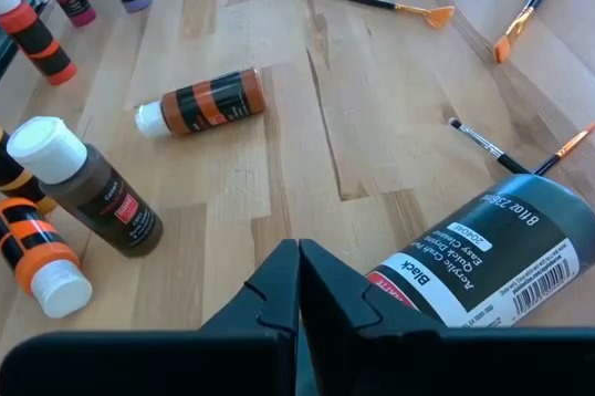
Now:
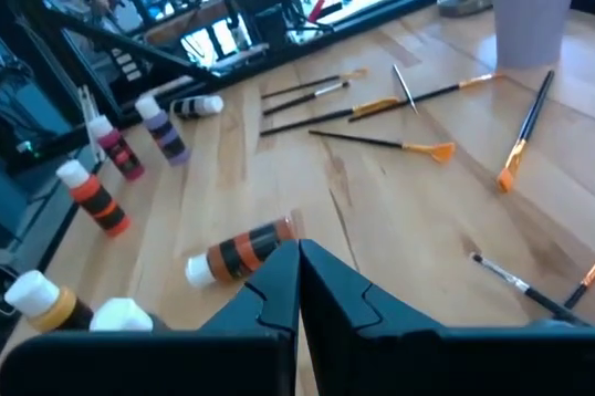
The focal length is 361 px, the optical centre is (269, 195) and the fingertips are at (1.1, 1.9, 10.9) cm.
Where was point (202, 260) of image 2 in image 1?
[156, 108]
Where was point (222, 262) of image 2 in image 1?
[178, 112]
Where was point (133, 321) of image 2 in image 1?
[60, 141]
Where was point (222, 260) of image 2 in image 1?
[178, 109]
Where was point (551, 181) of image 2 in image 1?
[549, 54]
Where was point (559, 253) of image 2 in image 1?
[540, 126]
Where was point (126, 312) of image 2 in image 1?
[51, 130]
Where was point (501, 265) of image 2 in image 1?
[479, 132]
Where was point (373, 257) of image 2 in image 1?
[345, 121]
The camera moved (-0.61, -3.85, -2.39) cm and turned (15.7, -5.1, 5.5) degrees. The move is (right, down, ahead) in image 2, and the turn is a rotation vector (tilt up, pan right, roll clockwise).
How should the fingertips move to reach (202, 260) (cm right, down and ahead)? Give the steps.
Same point in image 1: (156, 108)
Lens distortion: small
With the camera's turn undone = (156, 108) rotated by (-15.7, 5.1, -5.5) degrees = (190, 218)
Shift in y = 218 - 260 = -42 px
Pixels from centre = 218 - 195 = 23 px
Depth = (focal length · move down - pixels from centre · move ahead) / shift = (361 · (-3.85) - 23 · (-2.39)) / (-42) = (-1389.85 - (-54.97)) / (-42) = -1334.88 / (-42) = 31.8 cm
Right of the camera = (x - centre x) · depth / focal length = (202 - 269) · 31.8 / 361 = -5.9 cm
Down from the camera = (y - centre y) · depth / focal length = (260 - 195) · 31.8 / 361 = 5.7 cm
Offset = (right, down, depth) - fingertips = (-5.9, 5.7, 31.8) - (1.1, 1.9, 10.9) = (-7.0, 3.8, 20.9) cm
Between the fingers? no
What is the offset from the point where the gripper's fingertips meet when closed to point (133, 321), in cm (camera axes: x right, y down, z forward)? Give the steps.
Same point in image 1: (60, 141)
Lens distortion: small
With the camera's turn undone = (60, 141) rotated by (-15.7, 5.1, -5.5) degrees = (101, 259)
Shift in y = 259 - 321 = -62 px
Pixels from centre = 259 - 195 = 64 px
Depth = (focal length · move down - pixels from centre · move ahead) / shift = (361 · (-3.85) - 64 · (-2.39)) / (-62) = (-1389.85 - (-152.96)) / (-62) = -1236.89 / (-62) = 19.9 cm
Right of the camera = (x - centre x) · depth / focal length = (133 - 269) · 19.9 / 361 = -7.5 cm
Down from the camera = (y - centre y) · depth / focal length = (321 - 195) · 19.9 / 361 = 6.9 cm
Offset = (right, down, depth) - fingertips = (-7.5, 6.9, 19.9) - (1.1, 1.9, 10.9) = (-8.6, 5.0, 9.0) cm
Between the fingers? no
